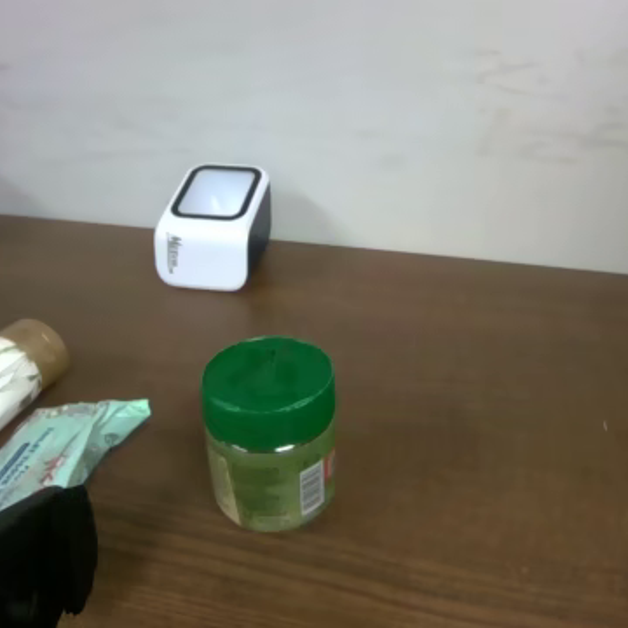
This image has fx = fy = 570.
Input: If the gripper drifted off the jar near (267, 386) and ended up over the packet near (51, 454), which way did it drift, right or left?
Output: left
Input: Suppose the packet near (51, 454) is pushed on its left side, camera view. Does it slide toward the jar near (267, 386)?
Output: yes
